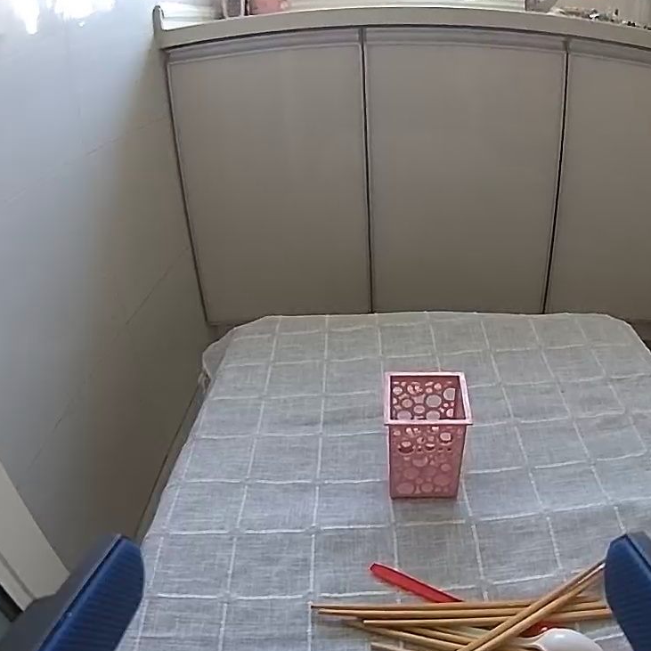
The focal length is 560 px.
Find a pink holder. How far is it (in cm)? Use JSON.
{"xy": [428, 434], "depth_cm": 47.2}
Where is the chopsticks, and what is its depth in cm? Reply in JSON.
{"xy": [486, 640], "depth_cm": 37.3}
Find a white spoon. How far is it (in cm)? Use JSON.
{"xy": [565, 647], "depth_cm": 35.9}
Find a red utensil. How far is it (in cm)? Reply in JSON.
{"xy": [404, 581], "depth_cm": 43.5}
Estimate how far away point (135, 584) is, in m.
0.092
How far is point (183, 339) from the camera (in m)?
1.085
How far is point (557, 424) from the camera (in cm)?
59.3
